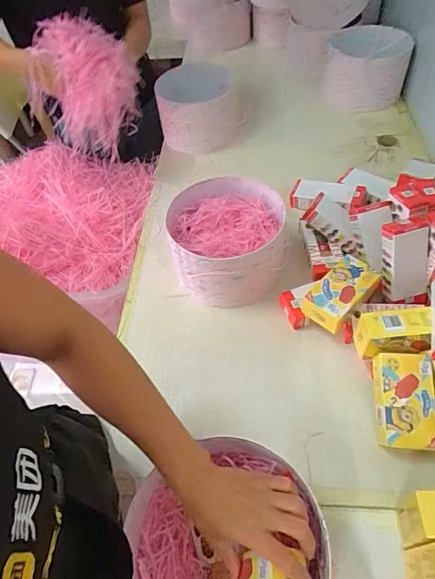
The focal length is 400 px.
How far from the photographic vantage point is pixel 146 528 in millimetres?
489

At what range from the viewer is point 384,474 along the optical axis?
0.573 m

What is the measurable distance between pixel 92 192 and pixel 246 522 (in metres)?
0.921

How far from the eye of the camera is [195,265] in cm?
69.3

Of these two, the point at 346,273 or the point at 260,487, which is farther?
the point at 346,273

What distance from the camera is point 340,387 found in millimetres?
663

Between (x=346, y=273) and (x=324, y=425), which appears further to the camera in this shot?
(x=346, y=273)

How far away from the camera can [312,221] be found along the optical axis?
2.575 feet

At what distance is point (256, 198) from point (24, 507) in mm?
667

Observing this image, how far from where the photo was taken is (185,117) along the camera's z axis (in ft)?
3.530

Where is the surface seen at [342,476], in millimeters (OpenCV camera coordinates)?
(182, 273, 581)

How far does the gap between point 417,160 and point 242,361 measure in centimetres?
67.7

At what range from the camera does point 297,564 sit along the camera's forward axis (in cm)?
40.1

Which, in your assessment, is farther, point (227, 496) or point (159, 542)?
point (159, 542)

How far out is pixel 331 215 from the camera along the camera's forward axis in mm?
827

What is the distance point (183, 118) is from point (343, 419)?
86.9cm

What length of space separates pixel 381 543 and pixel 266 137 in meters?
0.960

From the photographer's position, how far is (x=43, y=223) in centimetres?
105.2

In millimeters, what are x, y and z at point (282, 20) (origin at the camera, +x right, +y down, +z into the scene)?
(240, -993, 1450)

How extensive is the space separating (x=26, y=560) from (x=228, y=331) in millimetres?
547

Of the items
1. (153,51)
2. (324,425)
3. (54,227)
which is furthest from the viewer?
(153,51)

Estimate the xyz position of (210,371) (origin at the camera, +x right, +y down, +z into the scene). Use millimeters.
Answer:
(-13, 145, 707)

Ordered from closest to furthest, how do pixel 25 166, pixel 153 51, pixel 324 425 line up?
1. pixel 324 425
2. pixel 25 166
3. pixel 153 51
